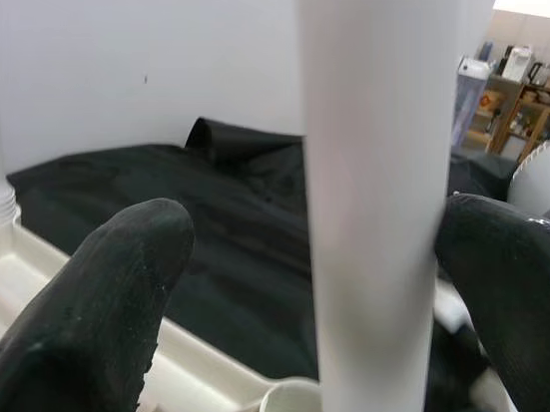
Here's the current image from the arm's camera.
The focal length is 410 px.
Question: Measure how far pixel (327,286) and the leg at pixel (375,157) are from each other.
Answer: My estimate is 0.034 m.

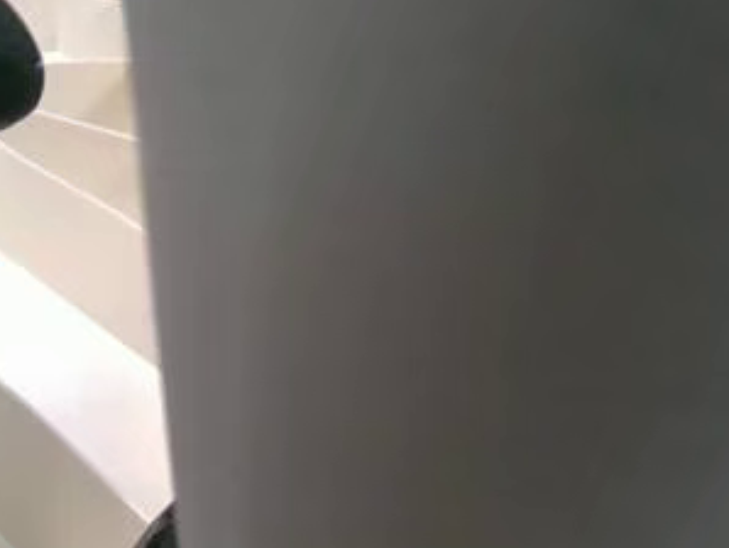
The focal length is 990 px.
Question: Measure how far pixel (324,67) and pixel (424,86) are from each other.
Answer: My estimate is 0.006 m.

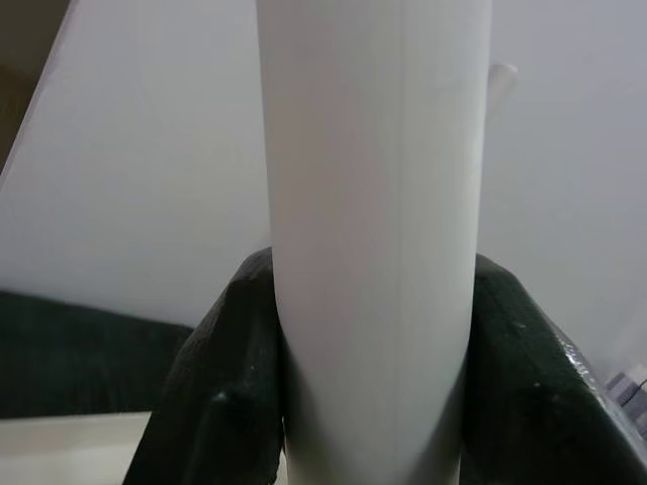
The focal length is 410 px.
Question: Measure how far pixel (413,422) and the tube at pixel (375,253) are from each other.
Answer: My estimate is 0.027 m.

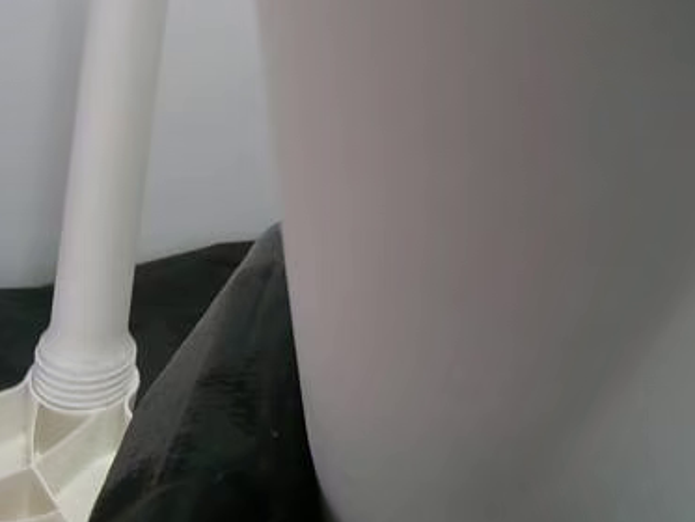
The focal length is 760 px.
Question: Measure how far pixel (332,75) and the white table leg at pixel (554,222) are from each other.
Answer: My estimate is 0.019 m.

